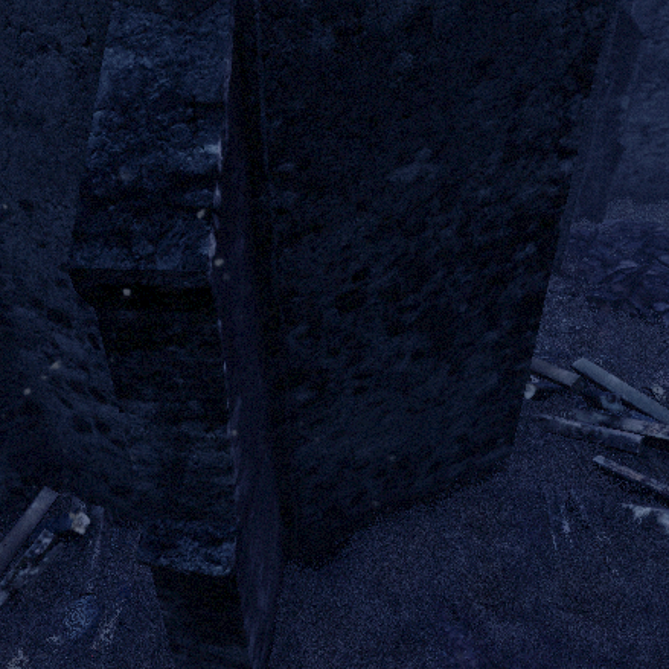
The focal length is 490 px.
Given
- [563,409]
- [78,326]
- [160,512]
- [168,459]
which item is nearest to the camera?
[168,459]

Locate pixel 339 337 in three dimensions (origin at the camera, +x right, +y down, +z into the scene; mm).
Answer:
(23, 14, 3984)

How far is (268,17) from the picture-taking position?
262 cm

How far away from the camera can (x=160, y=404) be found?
264 cm

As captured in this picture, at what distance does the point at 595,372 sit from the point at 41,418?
7.32 meters

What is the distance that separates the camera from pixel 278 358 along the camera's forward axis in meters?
3.79

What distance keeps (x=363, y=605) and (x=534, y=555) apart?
6.03 feet

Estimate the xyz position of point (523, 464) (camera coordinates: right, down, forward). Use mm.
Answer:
(2237, 1529, 6121)

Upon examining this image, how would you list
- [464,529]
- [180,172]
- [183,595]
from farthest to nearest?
[464,529] > [183,595] > [180,172]

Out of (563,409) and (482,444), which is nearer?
(482,444)

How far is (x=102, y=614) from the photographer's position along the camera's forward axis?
15.6 feet

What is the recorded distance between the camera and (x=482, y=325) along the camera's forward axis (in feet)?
15.7

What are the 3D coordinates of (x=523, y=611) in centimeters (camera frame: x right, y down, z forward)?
(173, 256, 483)

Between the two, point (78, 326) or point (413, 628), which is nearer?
point (78, 326)

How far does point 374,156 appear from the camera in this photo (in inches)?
132

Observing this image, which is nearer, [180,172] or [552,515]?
[180,172]

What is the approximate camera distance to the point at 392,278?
396 cm

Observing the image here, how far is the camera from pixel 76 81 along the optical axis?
2.86 m

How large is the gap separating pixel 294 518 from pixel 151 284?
3.30 meters

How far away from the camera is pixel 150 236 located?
2.18 m

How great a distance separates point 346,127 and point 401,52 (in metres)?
0.59

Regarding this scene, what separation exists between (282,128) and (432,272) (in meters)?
1.81

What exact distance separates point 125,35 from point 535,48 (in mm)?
2887
